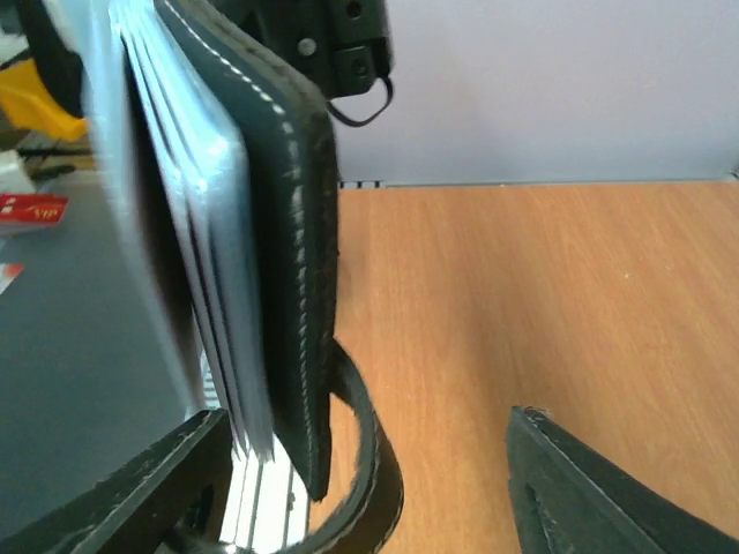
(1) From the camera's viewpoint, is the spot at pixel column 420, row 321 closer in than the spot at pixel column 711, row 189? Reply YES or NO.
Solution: YES.
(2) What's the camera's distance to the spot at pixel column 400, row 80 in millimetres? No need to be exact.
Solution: About 673 millimetres from the camera.
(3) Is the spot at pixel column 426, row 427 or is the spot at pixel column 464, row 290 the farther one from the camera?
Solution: The spot at pixel column 464, row 290, I'd say.
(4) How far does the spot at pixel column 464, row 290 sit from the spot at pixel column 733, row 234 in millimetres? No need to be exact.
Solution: Around 408 millimetres, point to point.
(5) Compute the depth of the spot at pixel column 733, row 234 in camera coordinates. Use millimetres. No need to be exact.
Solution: Somewhere near 635 millimetres.
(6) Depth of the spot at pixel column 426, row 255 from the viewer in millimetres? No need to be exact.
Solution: Looks like 618 millimetres.
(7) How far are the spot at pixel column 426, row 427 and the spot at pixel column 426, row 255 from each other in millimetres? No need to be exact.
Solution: Approximately 245 millimetres.
